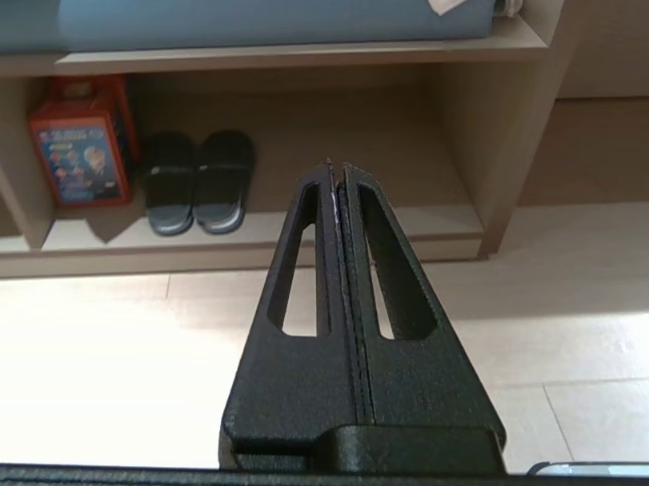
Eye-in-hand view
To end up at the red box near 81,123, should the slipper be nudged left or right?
left
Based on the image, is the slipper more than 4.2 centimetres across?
Yes
